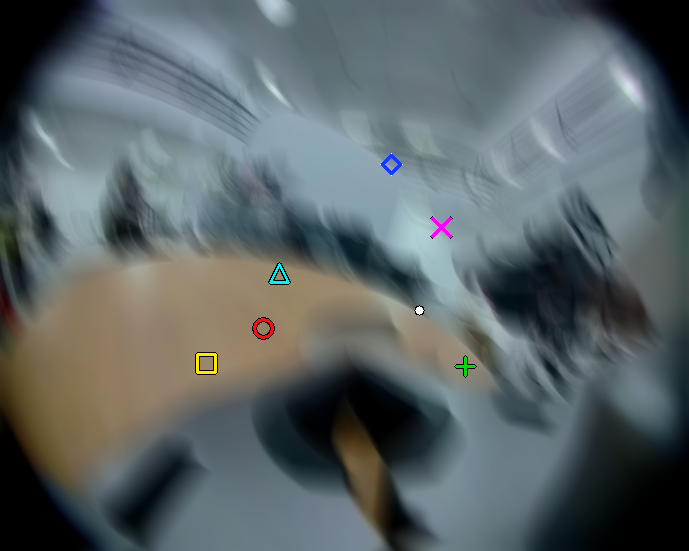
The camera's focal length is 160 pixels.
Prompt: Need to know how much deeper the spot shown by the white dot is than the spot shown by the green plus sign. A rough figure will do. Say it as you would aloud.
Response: twenty-eight centimetres

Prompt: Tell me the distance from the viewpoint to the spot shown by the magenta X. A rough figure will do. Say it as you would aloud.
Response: four hundred thirty centimetres

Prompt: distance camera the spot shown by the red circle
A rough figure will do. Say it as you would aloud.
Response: twenty-three centimetres

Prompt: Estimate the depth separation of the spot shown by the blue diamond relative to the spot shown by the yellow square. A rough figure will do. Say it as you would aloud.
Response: one hundred ninety-seven centimetres

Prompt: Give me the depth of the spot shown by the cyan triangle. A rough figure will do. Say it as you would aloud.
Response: forty-nine centimetres

